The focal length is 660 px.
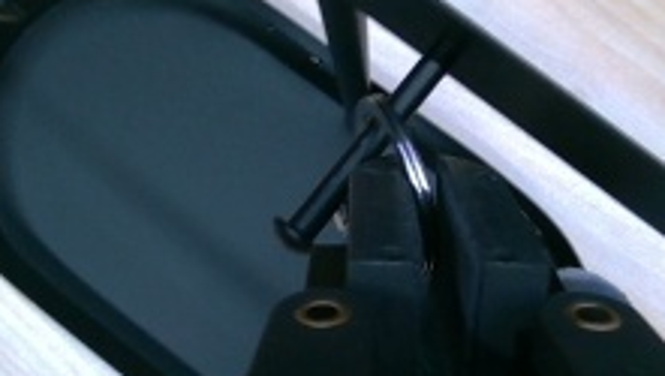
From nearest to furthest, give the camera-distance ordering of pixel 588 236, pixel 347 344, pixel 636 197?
pixel 347 344 < pixel 636 197 < pixel 588 236

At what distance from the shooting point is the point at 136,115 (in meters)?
0.299

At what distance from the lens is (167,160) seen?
29.6cm

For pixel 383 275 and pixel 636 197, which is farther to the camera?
pixel 636 197

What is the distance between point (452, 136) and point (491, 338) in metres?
0.220

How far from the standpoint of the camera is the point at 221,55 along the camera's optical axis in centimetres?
30.0

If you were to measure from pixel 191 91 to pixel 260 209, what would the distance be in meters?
0.062

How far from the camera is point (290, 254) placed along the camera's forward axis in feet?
0.940

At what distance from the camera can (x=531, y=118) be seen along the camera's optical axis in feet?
0.333

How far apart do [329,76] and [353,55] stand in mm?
95

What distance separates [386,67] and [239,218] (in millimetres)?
95

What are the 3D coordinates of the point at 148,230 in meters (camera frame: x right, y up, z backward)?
(-0.080, -0.019, -0.293)

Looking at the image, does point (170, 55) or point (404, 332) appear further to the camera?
point (170, 55)

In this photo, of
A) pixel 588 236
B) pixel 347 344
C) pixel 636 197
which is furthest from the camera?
pixel 588 236

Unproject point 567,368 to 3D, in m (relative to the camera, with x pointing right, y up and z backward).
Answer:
(0.023, -0.018, -0.062)

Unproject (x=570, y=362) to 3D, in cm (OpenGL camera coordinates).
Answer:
(2.3, -1.7, -6.3)

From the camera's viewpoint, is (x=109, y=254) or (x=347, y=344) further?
(x=109, y=254)

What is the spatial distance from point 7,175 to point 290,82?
0.134 m

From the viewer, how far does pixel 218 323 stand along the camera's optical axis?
286 mm

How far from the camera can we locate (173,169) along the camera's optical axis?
295 mm

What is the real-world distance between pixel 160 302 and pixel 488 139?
0.531ft

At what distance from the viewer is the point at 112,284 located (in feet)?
0.957

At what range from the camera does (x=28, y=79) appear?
30.5 centimetres
